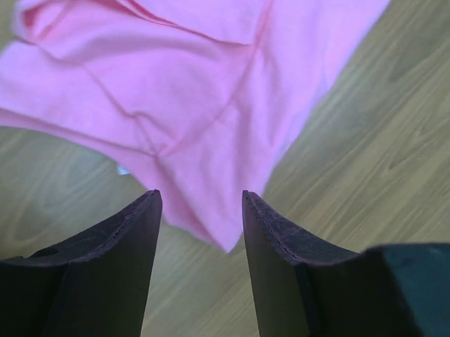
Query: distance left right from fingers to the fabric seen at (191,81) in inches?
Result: Left by 0.4 in.
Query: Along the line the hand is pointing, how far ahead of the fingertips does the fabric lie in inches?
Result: Approximately 4.2 in.
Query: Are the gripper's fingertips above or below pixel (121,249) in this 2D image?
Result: Above.
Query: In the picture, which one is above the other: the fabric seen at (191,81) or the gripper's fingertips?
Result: The fabric seen at (191,81).
